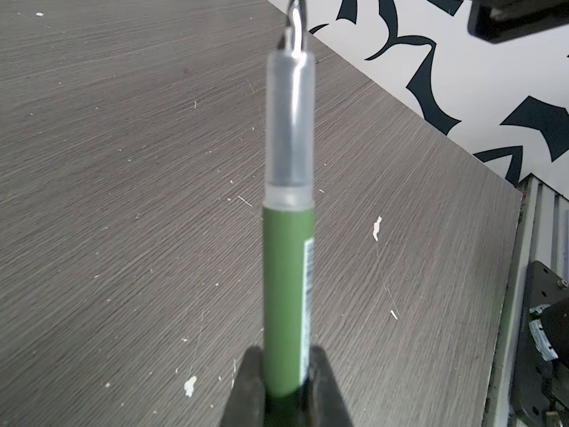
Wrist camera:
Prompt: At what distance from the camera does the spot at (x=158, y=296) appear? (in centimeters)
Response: 25 centimeters.

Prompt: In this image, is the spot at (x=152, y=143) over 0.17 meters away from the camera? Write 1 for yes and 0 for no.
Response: 1

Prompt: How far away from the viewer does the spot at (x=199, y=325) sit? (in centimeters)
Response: 25 centimeters.

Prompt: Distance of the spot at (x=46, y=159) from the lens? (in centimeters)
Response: 27 centimeters.

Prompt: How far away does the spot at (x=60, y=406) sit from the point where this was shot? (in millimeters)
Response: 197 millimeters.

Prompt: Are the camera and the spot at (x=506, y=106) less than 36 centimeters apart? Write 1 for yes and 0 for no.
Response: 0

